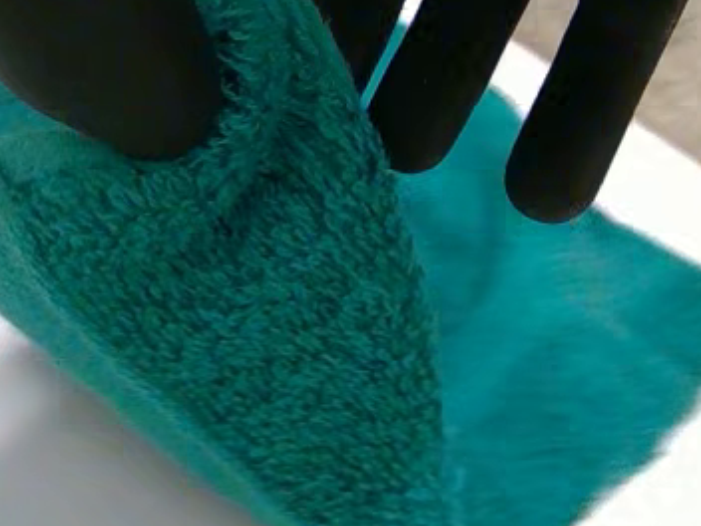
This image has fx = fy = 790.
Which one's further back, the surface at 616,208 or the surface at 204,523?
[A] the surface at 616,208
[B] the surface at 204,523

A

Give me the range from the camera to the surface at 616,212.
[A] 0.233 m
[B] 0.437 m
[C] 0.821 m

B

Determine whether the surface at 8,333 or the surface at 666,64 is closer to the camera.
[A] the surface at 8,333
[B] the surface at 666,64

A

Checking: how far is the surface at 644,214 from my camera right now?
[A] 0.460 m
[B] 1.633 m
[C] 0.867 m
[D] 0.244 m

A

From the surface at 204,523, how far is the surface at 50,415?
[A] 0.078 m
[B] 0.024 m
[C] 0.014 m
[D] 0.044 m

D

